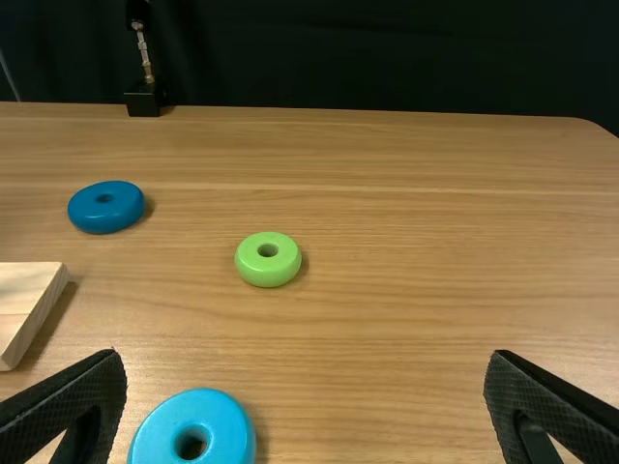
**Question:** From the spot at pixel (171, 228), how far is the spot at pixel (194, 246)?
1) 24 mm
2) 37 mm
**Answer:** 2

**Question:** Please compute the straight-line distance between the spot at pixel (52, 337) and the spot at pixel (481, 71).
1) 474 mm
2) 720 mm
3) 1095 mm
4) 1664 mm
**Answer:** 2

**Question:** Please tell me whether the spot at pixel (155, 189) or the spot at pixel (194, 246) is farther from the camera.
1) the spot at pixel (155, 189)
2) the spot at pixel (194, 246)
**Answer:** 1

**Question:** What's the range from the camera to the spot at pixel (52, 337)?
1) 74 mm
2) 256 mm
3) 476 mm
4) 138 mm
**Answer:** 2

